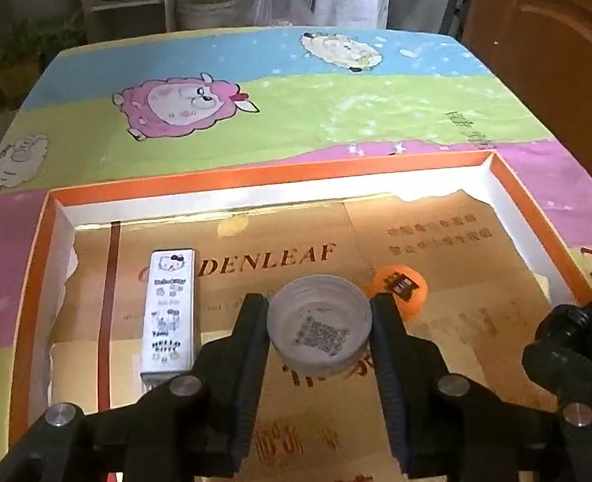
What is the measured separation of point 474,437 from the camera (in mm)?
65

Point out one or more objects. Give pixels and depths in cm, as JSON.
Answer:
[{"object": "white cap", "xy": [318, 329], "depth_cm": 11.6}, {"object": "tray", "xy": [257, 185], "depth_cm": 25.1}]

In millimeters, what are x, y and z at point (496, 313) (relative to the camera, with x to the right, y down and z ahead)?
(113, 44, 217)

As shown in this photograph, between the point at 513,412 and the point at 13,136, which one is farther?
the point at 13,136

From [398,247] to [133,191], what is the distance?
0.162m

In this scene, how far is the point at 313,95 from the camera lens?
14.25 inches

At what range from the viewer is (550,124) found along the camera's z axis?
0.686 metres

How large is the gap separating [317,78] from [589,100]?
20.51 inches

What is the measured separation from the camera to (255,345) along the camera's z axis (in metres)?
0.100

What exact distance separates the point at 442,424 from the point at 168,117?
323mm

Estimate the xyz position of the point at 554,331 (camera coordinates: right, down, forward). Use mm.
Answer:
(99, 38, 138)

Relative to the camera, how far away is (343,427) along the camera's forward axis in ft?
0.580

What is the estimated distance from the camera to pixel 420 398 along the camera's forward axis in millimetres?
78

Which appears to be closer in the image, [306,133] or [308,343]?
[308,343]

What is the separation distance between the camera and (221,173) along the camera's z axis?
0.241m

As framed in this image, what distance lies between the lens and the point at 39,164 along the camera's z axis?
28.5cm

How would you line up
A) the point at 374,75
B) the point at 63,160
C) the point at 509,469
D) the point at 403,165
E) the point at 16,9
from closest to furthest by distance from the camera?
the point at 509,469 < the point at 403,165 < the point at 63,160 < the point at 374,75 < the point at 16,9

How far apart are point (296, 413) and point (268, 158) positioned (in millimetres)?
182
